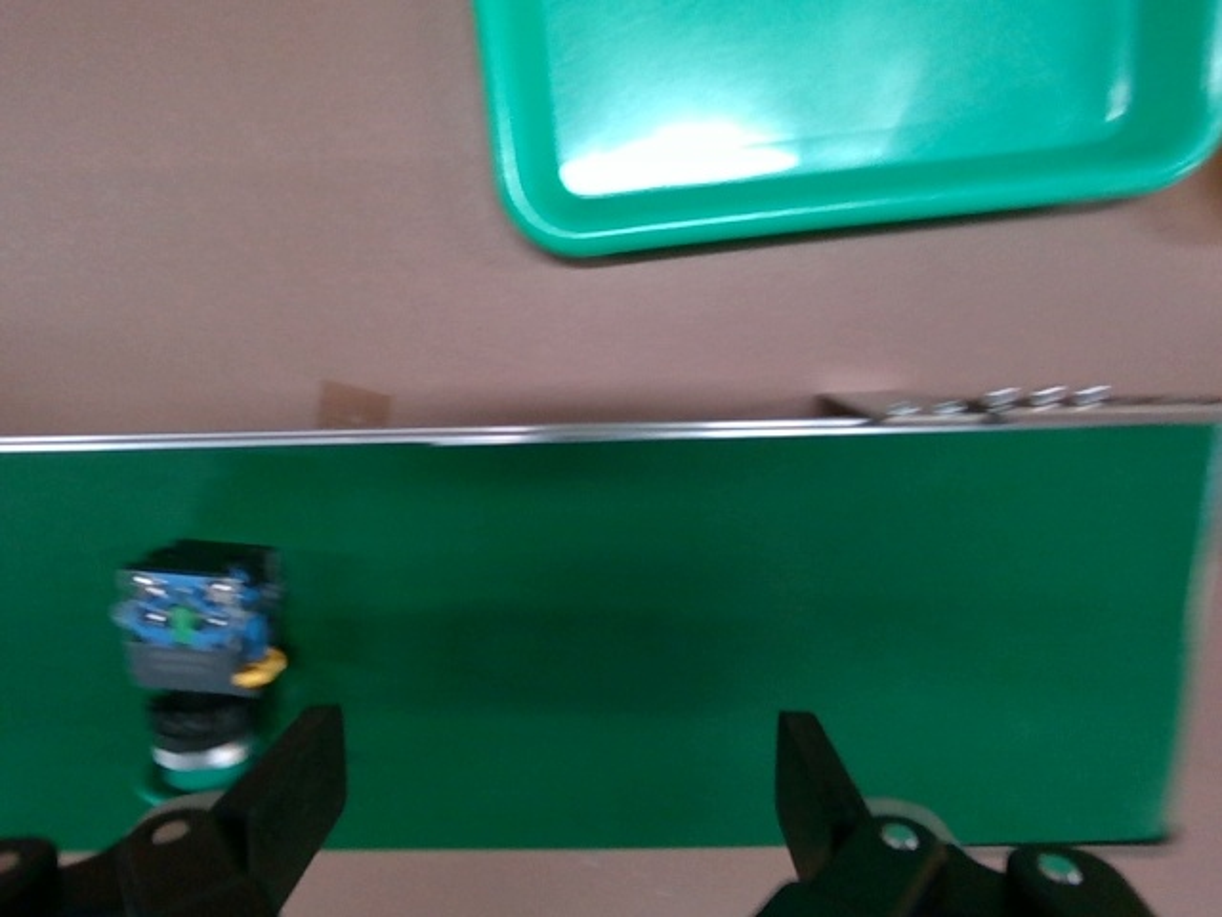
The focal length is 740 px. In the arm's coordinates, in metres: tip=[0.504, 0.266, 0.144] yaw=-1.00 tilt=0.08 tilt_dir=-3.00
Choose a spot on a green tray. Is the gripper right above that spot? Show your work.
Green tray: pixel (655, 123)
Where the gripper would land: (587, 604)
Error right in the picture ≈ 0.025 m
Error up in the picture ≈ 0.161 m
Picture right, in the arm's axes = (cos(yaw), sin(yaw)) = (cos(-1.00), sin(-1.00)) = (0.540, -0.841)
Picture up, in the arm's axes = (-sin(yaw), cos(yaw)) = (0.841, 0.540)
Move = error right * picture right + error up * picture up = 0.025 * (0.540, -0.841) + 0.161 * (0.841, 0.540) = (0.149, 0.066) m
Target = tip + move = (0.504, 0.266) + (0.149, 0.066) = (0.653, 0.332) m
Length of the move = sqrt(0.149^2 + 0.066^2) = 0.163 m
Lined up (within 0.02 m)? 0.163 >= 0.02, so no
